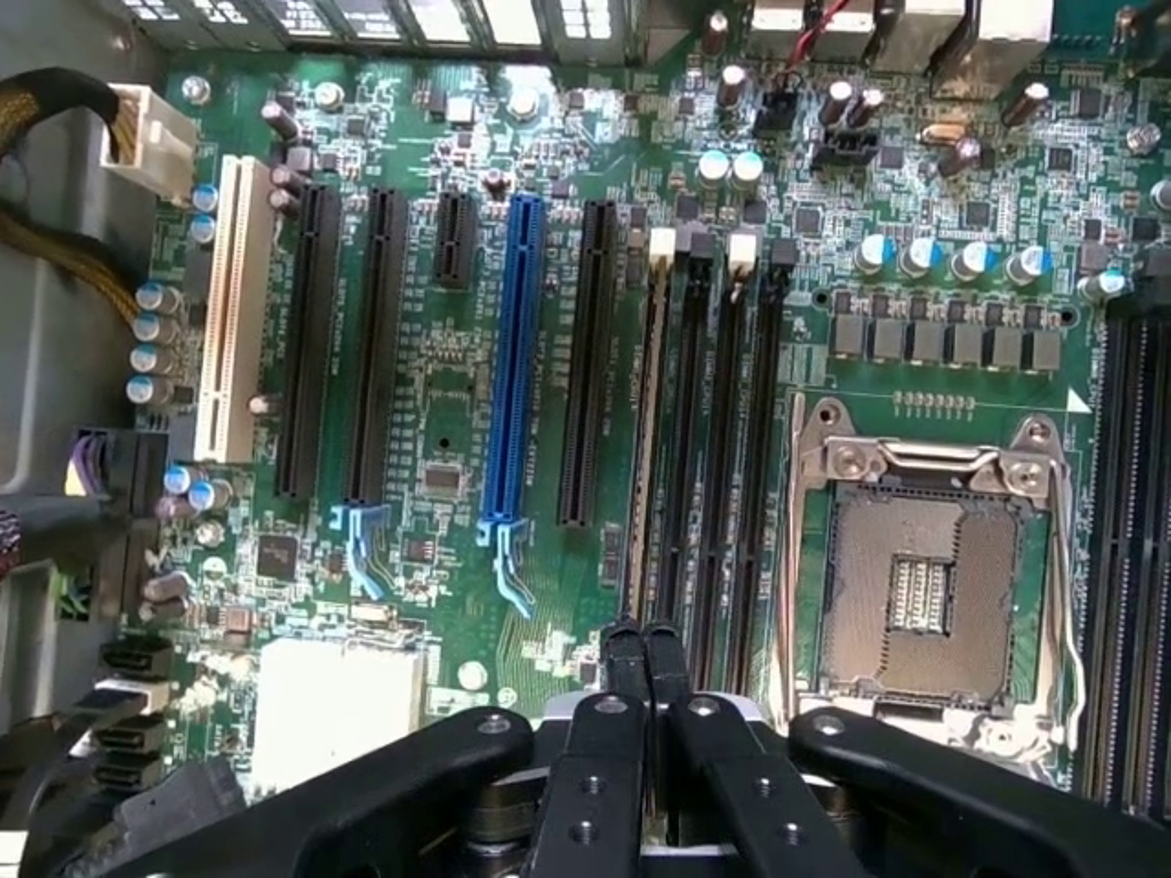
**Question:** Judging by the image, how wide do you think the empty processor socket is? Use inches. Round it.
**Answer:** 2 inches.

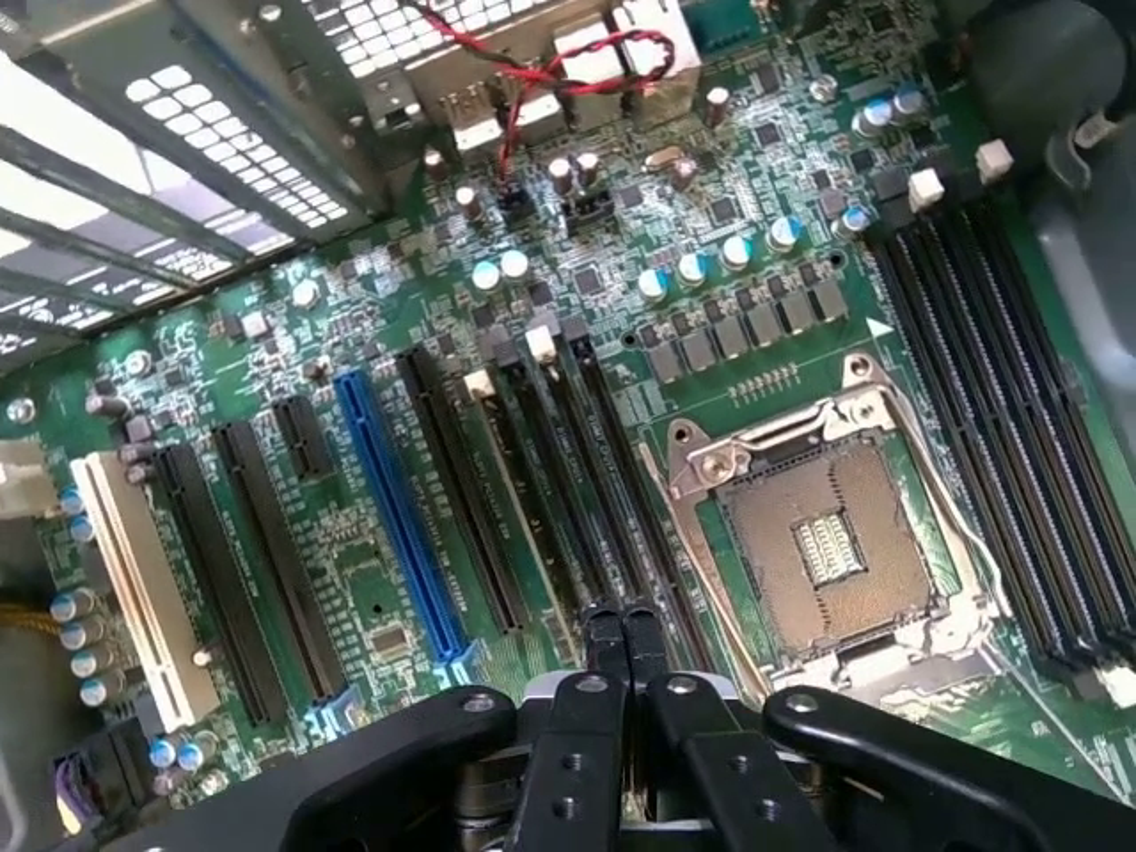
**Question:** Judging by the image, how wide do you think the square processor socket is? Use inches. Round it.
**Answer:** 2 inches.

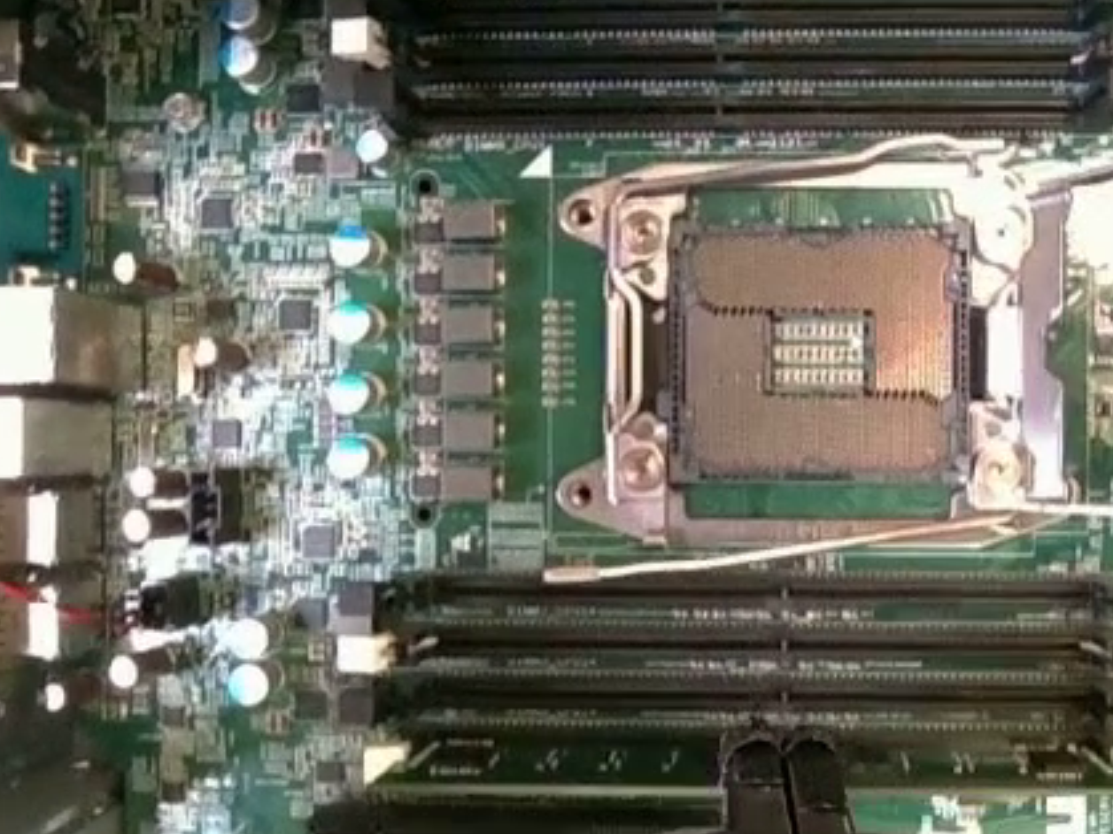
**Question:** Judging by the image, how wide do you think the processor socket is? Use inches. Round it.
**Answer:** 2 inches.

